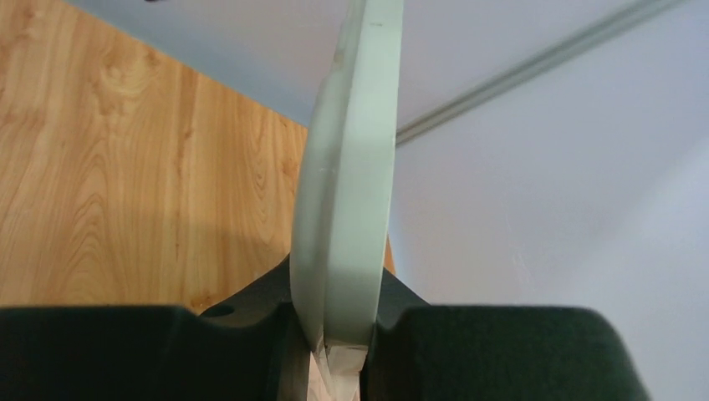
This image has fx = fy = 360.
[request] Can you see whether the point at (x=645, y=70) or the point at (x=16, y=182) is farther from the camera?
[reply] the point at (x=645, y=70)
[request] Tell me: the point at (x=573, y=77) or the point at (x=24, y=273), which is nearer the camera?
[reply] the point at (x=24, y=273)
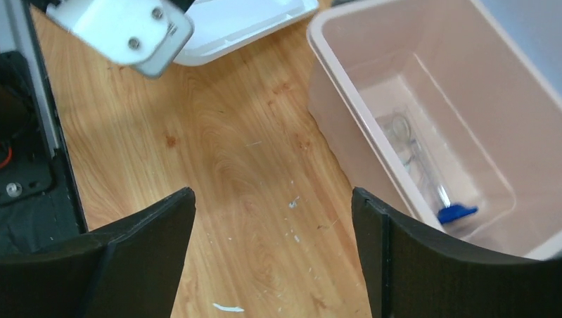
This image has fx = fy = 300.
[request] Can you see whether the point at (x=152, y=1) or the point at (x=544, y=218) is farther from the camera?
[reply] the point at (x=544, y=218)
[request] Tell me: the point at (x=275, y=205) or the point at (x=129, y=283), which is nearer the camera?
[reply] the point at (x=129, y=283)
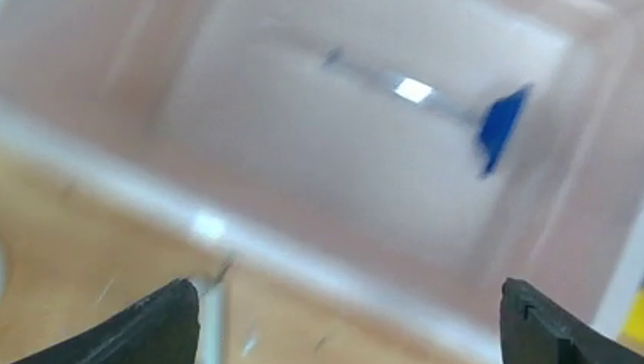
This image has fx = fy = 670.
[request] Can you see whether the point at (x=640, y=3) or the point at (x=267, y=198) is farther from the camera?
[reply] the point at (x=267, y=198)
[request] Tell me: the point at (x=183, y=316) or the point at (x=559, y=34), which is nearer the camera?
[reply] the point at (x=183, y=316)
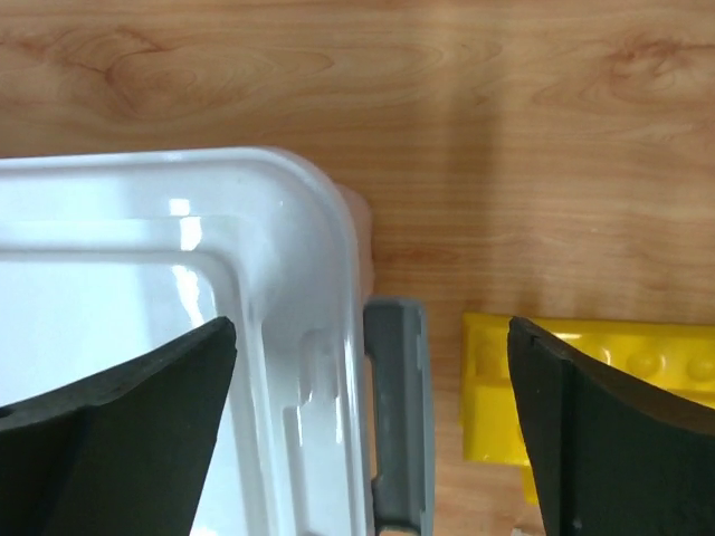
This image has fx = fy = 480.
[request] Can you see whether the point at (x=76, y=116) or the point at (x=134, y=344) is farther from the camera?
[reply] the point at (x=76, y=116)
[request] Tell me: the point at (x=540, y=155) or the point at (x=21, y=352), which is nearer the camera?
[reply] the point at (x=21, y=352)
